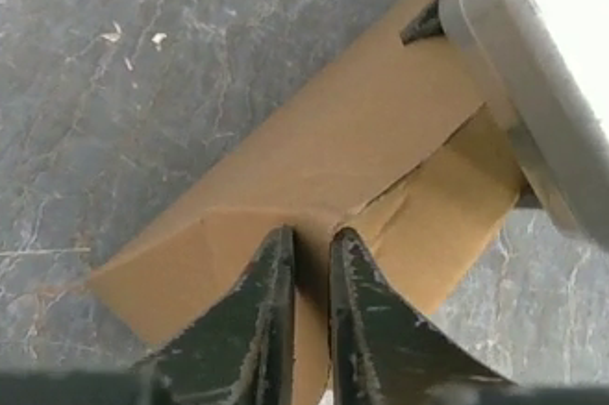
**Checking alignment with the cardboard seen at [389, 150]: does the arm go left or right? Format: JSON**
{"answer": "right"}

**Question for the scene: gripper goes 1 centimetre ahead in its facing direction — is the cardboard seen at [389, 150] still beyond it? Format: JSON**
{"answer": true}

